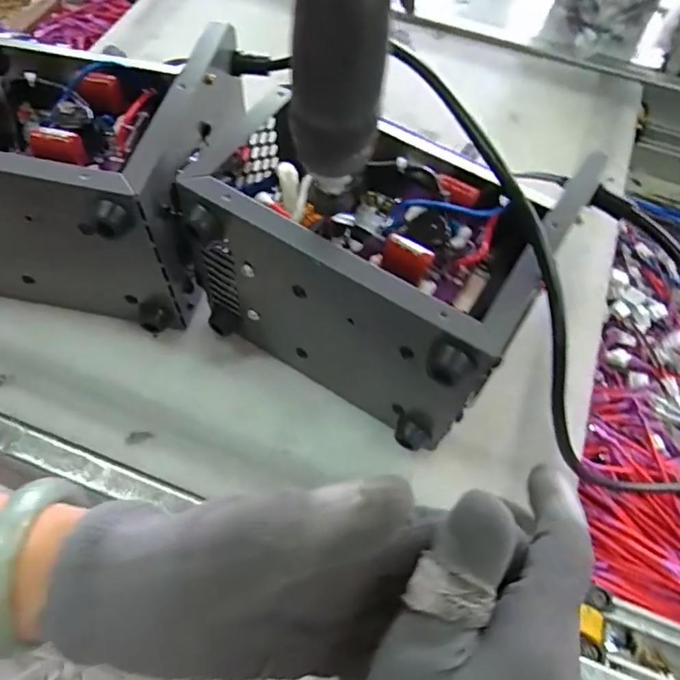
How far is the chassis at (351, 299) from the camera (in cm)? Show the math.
Opposite edges: (214, 140), (513, 340)
Actual size ≈ 25.1 cm
Size in the image = √((513 − 214)² + (340 − 140)²) = 360 px
Focal length ≈ 530 px
Distance from the camera = focal length × actual size / size in the image = 530 × 25.1 / 360 = 37.0 cm
